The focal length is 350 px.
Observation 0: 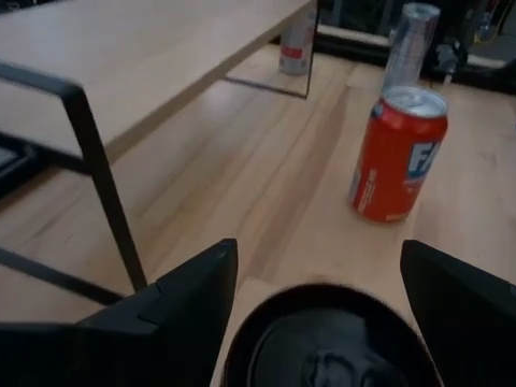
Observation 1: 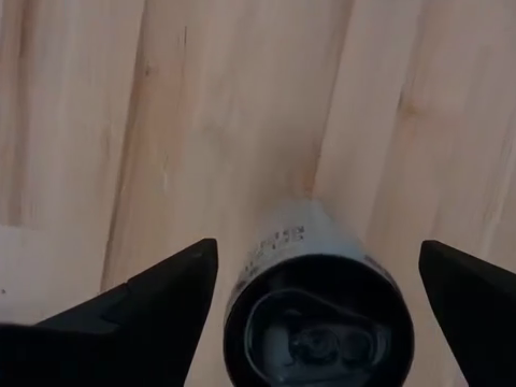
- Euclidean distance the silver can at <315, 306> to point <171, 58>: 21 cm
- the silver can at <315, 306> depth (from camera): 9 cm
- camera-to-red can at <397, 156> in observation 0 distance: 28 cm
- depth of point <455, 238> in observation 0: 33 cm
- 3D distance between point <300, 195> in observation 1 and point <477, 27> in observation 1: 17 cm
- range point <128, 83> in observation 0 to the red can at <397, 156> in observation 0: 21 cm
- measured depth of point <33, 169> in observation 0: 38 cm
